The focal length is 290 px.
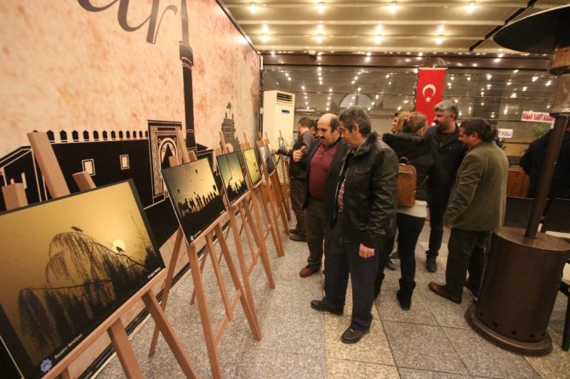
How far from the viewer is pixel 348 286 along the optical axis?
2609mm

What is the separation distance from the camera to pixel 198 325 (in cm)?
206

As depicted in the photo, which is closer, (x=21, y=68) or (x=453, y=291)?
(x=21, y=68)

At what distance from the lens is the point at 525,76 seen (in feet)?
19.8

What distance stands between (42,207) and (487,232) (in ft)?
8.91

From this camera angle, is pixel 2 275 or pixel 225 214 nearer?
pixel 2 275

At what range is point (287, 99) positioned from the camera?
6.25 meters

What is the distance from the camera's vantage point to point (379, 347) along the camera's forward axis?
74.6 inches

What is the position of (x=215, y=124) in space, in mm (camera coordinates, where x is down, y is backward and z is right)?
(-815, -3582, -869)

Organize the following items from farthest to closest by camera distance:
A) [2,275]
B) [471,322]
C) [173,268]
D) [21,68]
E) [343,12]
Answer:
[343,12] → [471,322] → [173,268] → [21,68] → [2,275]

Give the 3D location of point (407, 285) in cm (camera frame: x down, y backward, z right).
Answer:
(77, -228, 97)

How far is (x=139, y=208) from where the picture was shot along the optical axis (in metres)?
1.10

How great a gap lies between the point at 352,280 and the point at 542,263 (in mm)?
1175

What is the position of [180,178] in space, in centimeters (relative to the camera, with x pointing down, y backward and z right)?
(-6, -140, -51)

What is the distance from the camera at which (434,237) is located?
3.06 m

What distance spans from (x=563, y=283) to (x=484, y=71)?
5434 mm

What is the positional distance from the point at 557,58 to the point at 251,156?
2.27 m

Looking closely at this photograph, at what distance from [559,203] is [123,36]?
3301 millimetres

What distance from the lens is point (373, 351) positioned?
186cm

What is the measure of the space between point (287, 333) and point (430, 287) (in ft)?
4.76

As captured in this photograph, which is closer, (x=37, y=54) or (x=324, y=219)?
(x=37, y=54)

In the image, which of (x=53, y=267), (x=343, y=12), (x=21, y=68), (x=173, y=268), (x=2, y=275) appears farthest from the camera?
(x=343, y=12)

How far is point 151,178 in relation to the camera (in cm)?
226
